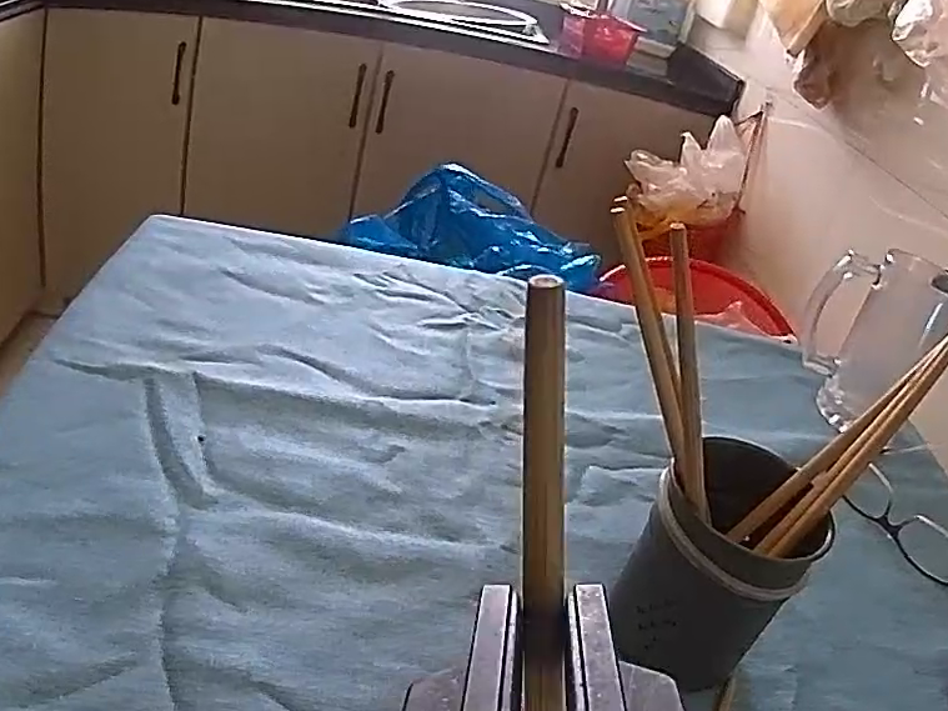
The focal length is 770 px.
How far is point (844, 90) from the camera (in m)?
1.06
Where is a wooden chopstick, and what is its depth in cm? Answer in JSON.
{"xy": [691, 380], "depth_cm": 30.0}
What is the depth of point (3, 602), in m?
0.27
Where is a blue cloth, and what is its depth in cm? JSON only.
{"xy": [240, 504], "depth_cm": 37.2}
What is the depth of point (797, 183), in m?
1.19
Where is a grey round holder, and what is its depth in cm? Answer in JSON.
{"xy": [691, 600], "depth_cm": 32.3}
